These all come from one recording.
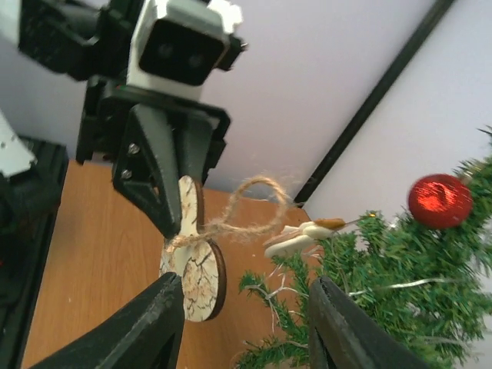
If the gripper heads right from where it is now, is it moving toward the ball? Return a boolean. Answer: True
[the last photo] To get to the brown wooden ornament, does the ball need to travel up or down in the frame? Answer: Down
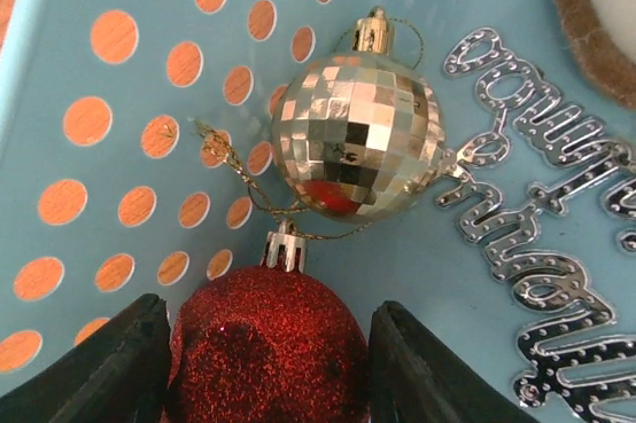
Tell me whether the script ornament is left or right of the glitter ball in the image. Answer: Right
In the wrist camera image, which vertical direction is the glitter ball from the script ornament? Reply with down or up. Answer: Down
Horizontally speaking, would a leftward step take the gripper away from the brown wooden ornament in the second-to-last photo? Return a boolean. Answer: False
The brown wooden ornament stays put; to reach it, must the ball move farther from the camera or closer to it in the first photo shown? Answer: Closer
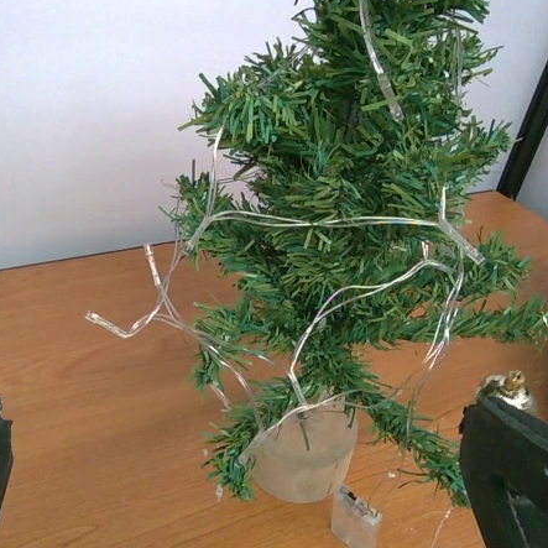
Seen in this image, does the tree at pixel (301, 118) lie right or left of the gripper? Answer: Right
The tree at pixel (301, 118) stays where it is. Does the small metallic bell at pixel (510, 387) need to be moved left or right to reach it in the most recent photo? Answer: Left
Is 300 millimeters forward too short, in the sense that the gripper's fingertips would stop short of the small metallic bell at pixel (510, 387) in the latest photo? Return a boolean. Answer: False
